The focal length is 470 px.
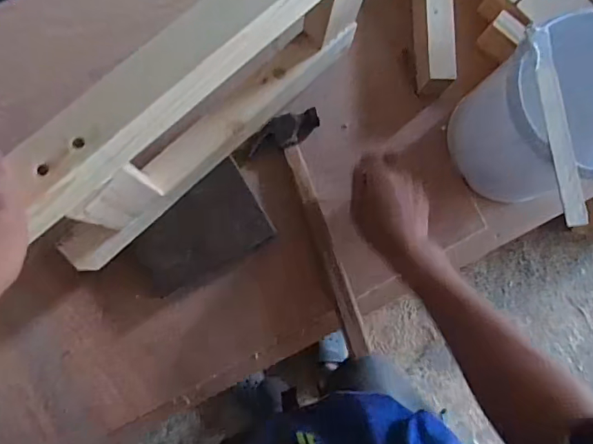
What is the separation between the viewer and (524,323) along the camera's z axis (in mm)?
1425

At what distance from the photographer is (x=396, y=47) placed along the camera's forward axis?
0.675 m

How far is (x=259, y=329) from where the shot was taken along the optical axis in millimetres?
627

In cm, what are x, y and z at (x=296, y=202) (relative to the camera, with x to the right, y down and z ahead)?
(0.0, -2.6, 61.8)

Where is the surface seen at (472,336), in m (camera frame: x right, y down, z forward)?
(0.163, 0.106, 0.430)

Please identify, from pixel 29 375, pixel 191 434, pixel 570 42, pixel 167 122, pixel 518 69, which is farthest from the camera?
pixel 191 434

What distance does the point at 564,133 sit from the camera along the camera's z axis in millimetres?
462

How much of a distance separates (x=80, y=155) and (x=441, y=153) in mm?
478

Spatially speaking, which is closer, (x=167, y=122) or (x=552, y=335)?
(x=167, y=122)

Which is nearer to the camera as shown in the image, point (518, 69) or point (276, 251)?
point (518, 69)

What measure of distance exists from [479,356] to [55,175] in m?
0.378

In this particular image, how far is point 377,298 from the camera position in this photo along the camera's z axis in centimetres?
60.5

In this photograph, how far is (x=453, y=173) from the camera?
65.1cm

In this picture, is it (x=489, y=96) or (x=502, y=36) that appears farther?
(x=502, y=36)

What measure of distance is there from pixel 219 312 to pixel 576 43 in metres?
0.541

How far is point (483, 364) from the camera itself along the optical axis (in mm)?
421

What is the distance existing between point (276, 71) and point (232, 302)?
29.9 centimetres

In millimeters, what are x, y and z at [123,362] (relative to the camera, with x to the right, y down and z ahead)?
(-215, 175, 600)

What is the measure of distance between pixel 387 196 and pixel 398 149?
0.414 ft

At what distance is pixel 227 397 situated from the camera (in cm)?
141.3

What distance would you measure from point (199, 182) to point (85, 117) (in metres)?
0.277

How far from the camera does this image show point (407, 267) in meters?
0.479

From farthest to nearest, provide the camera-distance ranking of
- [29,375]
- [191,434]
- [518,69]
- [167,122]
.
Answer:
[191,434]
[29,375]
[518,69]
[167,122]
